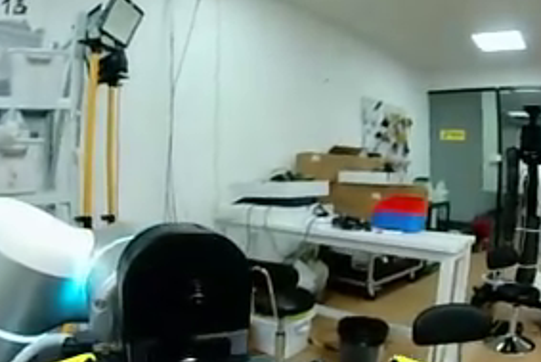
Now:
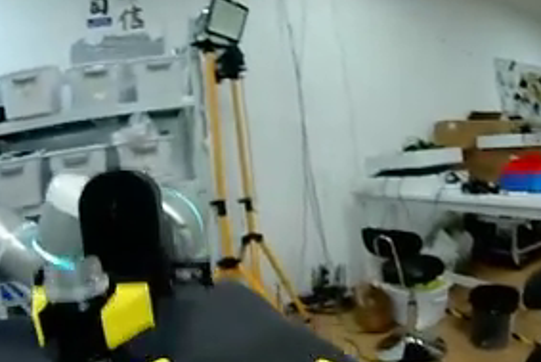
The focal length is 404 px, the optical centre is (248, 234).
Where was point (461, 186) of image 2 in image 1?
[332, 221]
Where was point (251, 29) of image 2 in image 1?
[139, 35]
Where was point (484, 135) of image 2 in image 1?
[347, 170]
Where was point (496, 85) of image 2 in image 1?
[359, 122]
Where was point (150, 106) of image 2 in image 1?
[23, 103]
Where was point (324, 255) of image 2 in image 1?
hidden
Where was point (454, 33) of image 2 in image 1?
[328, 68]
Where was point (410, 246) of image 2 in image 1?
[286, 279]
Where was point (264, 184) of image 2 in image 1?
[125, 202]
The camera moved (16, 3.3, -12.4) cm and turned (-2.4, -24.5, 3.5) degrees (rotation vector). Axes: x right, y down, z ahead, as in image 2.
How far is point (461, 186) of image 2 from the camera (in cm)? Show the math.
Same point in image 1: (332, 221)
Lens distortion: too large to triangulate
Depth ≈ 180.0 cm
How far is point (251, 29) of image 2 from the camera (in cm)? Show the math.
Same point in image 1: (139, 35)
Lens distortion: too large to triangulate
Depth ≈ 231.6 cm
